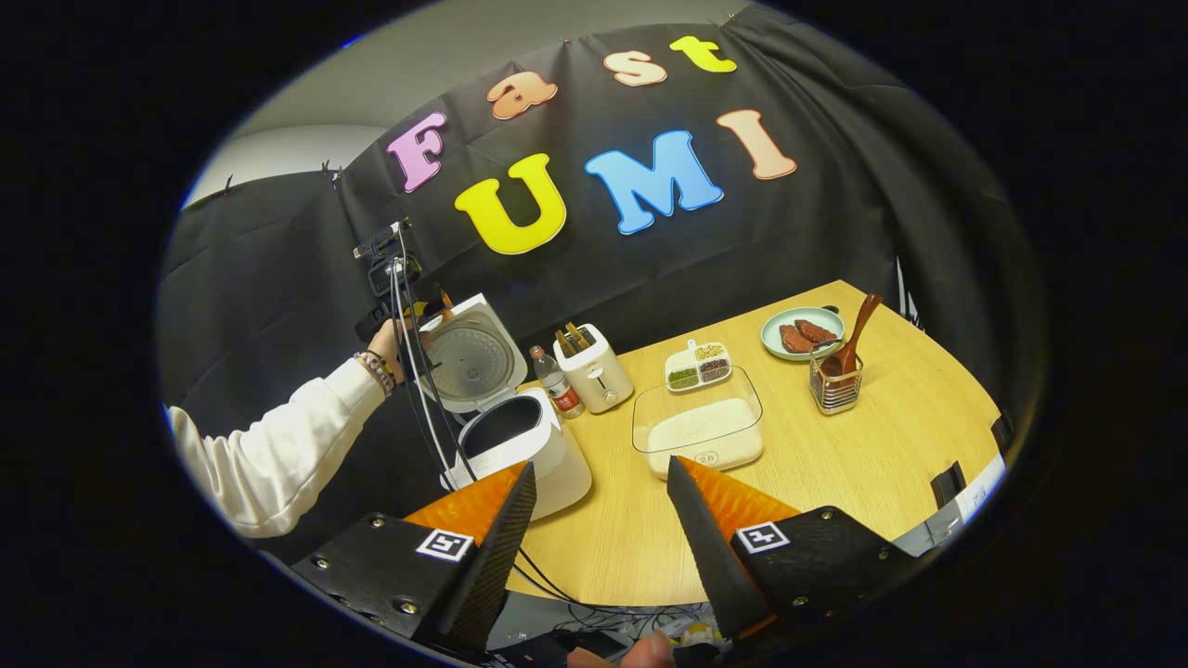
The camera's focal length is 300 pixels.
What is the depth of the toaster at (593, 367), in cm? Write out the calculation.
Real size: about 12.3 cm
Edges: (569, 382), (615, 355)
Apparent size = sqrt((615 - 569)^2 + (382 - 355)^2) = 53 px
Depth = focal length * real size / apparent size = 300 * 12.3 / 53 = 69.6 cm
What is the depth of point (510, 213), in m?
0.79
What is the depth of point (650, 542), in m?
0.34
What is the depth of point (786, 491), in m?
0.31
